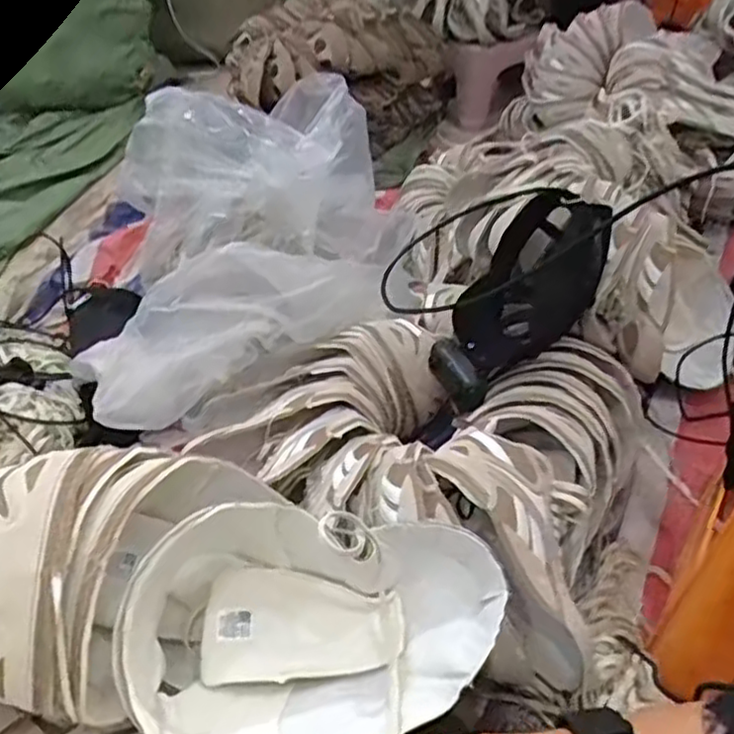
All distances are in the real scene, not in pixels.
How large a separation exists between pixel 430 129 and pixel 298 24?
0.364 meters

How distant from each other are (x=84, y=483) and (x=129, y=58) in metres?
1.617

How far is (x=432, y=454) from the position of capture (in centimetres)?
72.8

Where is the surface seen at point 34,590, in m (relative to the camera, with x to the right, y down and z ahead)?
(-0.202, 0.135, 0.424)

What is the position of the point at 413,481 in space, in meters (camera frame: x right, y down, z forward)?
(0.047, 0.115, 0.704)

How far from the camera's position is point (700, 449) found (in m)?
0.914

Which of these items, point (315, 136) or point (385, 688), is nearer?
point (385, 688)

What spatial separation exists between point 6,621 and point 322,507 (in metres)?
0.348

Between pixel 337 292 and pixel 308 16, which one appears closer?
pixel 337 292

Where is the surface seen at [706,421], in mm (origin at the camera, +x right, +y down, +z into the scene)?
(464, 75, 953)

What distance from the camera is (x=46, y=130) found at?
5.410ft

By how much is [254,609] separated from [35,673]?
146 mm

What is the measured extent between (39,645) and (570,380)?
23.42 inches

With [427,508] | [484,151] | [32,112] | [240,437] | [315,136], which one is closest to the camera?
[427,508]

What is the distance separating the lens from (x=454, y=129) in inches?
60.55

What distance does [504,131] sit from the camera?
4.569 feet

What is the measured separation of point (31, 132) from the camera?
1.660 m

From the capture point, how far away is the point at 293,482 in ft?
2.603

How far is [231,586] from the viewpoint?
20.22 inches

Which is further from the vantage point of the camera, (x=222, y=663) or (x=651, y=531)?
(x=651, y=531)

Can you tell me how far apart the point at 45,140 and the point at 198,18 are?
0.630 meters

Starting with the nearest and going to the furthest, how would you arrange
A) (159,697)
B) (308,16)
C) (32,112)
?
(159,697) → (308,16) → (32,112)

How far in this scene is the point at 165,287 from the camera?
82.1 centimetres
